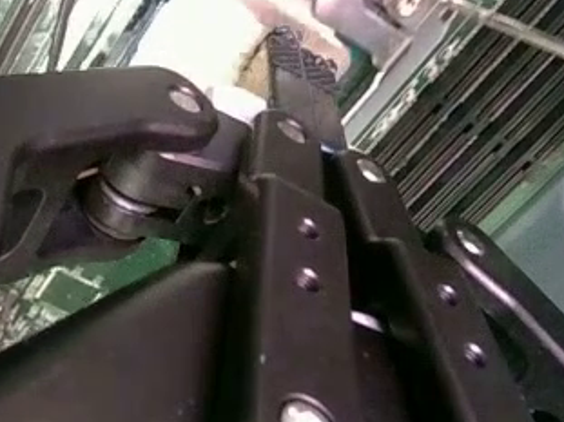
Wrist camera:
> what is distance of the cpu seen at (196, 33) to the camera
Roughly 15.6 centimeters from the viewpoint.
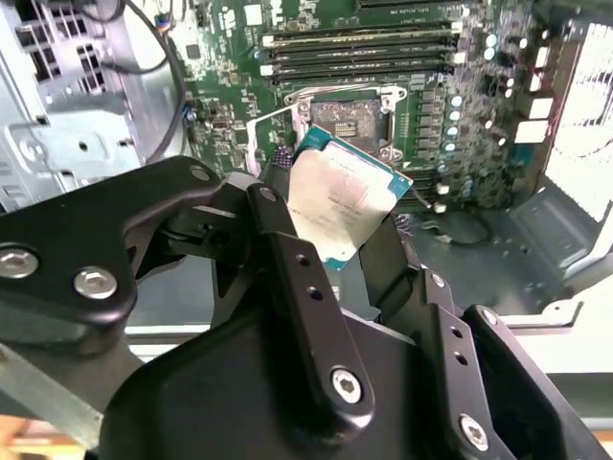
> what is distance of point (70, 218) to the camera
Roughly 7.1 centimeters from the viewpoint.
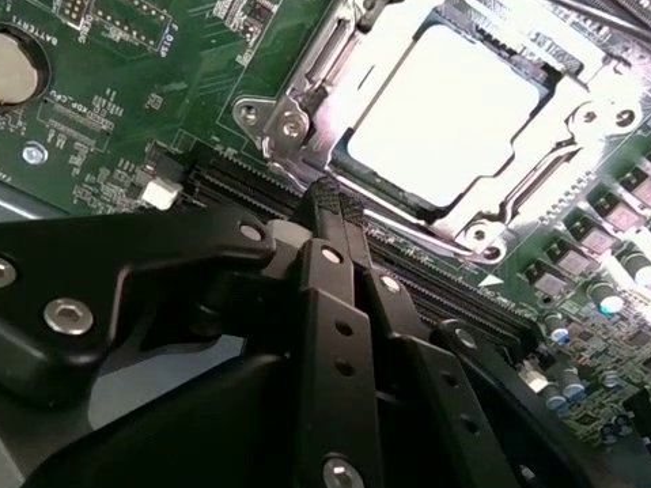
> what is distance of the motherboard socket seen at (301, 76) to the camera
Roughly 14.9 centimeters from the viewpoint.
